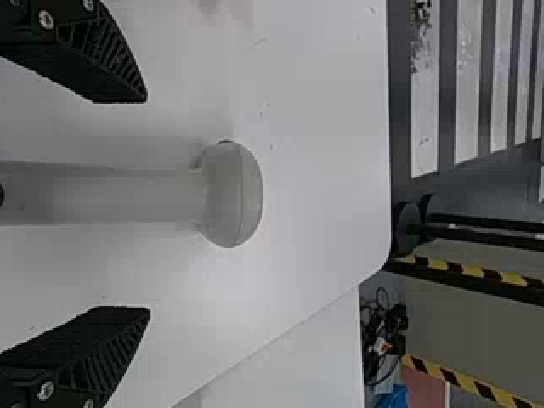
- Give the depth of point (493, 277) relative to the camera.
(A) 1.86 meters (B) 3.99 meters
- (A)
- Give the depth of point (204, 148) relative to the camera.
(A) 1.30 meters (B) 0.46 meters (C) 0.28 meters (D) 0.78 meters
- (C)
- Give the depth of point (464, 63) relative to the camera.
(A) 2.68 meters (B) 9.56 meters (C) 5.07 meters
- (A)
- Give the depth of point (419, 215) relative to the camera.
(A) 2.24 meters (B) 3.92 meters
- (A)
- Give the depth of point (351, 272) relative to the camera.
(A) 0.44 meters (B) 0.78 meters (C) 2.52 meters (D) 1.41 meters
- (A)
